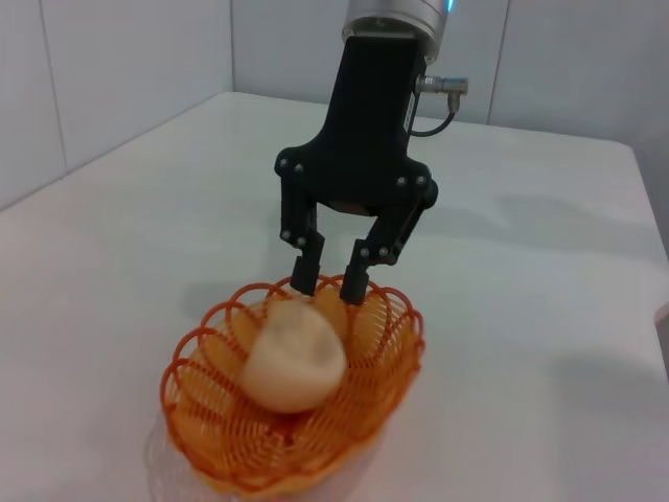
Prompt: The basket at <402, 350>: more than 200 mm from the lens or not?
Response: yes

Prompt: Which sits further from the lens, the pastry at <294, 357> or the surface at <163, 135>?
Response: the surface at <163, 135>

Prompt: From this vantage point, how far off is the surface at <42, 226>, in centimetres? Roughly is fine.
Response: 57 cm

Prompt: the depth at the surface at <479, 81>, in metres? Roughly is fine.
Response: 0.88 m

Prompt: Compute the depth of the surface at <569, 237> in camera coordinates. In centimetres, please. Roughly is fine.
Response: 60 cm

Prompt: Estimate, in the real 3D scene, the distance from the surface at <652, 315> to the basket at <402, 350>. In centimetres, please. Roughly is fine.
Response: 23 cm

